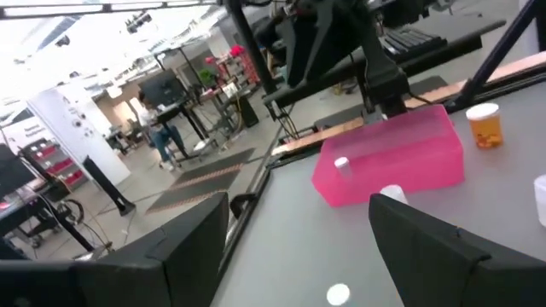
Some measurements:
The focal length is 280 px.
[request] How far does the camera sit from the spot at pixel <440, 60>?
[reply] That's 0.85 m.
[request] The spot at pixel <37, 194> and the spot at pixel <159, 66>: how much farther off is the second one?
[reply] 2.28 m farther.
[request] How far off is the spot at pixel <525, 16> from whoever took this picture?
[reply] It's about 0.51 m away.
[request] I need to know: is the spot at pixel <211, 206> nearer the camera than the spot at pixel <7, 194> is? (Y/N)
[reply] Y
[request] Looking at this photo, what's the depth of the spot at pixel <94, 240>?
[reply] It's 3.31 m away.
